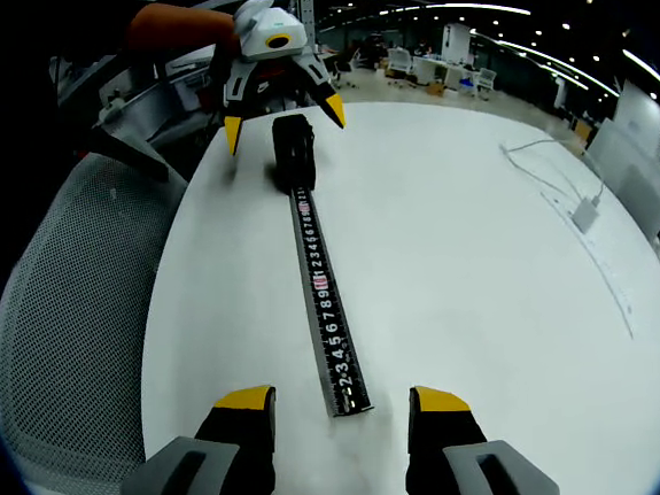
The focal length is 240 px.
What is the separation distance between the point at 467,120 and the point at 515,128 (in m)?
0.177

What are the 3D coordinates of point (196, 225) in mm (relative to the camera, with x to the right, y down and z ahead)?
(-156, -28, 254)

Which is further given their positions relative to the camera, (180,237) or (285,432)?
(180,237)

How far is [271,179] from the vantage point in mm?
297

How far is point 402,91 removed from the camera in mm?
3011

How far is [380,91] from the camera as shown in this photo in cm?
297.6

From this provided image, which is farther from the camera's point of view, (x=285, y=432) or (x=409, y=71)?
(x=409, y=71)

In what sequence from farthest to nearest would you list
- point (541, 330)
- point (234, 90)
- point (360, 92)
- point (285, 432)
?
point (360, 92) → point (234, 90) → point (541, 330) → point (285, 432)

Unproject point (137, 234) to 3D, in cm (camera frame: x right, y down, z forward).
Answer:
(-24.5, -2.2, 23.7)

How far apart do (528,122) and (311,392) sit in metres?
4.382

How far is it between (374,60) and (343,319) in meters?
5.238

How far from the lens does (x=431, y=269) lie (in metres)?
0.194

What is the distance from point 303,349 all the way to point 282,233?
0.115m

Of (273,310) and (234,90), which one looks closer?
(273,310)

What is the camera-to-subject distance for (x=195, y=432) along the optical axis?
117 millimetres

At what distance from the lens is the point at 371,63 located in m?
3.799

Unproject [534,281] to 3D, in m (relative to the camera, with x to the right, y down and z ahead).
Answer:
(0.199, 0.029, 0.174)

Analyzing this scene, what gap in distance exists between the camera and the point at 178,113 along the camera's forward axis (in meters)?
1.086

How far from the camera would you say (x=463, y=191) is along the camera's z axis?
260 mm

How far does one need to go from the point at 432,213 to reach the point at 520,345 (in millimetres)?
157

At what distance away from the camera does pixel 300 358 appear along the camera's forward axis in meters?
0.155

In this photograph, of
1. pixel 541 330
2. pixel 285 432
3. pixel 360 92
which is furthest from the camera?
pixel 360 92

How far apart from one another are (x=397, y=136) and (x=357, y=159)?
0.350 feet
